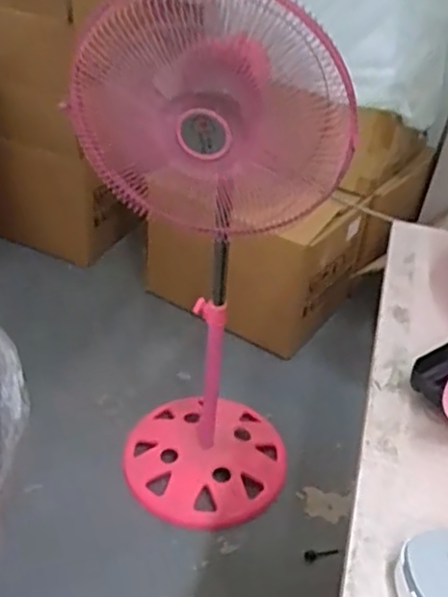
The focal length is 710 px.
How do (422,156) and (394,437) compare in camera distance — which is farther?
(422,156)

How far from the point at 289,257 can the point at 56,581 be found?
723mm

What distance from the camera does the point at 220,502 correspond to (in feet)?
4.144

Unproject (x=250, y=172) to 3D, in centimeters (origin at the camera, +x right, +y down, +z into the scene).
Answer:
(3.1, -14.9, 86.1)

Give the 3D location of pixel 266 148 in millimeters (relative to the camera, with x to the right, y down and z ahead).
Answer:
(54, -187, 908)

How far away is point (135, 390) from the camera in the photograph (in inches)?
59.05

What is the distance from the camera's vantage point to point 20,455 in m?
1.302

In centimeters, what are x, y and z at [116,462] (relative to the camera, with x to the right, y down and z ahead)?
(-20.0, 30.4, 131.5)

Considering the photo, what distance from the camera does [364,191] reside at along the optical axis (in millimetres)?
1553

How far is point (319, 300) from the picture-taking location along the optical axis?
1546 mm

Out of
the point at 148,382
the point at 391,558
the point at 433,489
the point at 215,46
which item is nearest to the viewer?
the point at 391,558

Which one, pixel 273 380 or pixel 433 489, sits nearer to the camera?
pixel 433 489

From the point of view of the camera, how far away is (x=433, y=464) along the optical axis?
472 millimetres

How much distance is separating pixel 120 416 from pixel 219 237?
61.8 centimetres

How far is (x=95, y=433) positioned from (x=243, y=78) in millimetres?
740

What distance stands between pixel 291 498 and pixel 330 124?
29.03 inches

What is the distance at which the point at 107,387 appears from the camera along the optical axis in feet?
4.915

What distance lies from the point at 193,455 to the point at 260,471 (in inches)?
5.00

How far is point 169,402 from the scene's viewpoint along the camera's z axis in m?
1.443

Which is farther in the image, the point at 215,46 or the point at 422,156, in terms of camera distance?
the point at 422,156

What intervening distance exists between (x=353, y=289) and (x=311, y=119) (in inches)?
30.71

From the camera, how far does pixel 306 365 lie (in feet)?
5.107

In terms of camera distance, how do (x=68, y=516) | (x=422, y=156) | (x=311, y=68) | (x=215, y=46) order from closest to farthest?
1. (x=215, y=46)
2. (x=311, y=68)
3. (x=68, y=516)
4. (x=422, y=156)
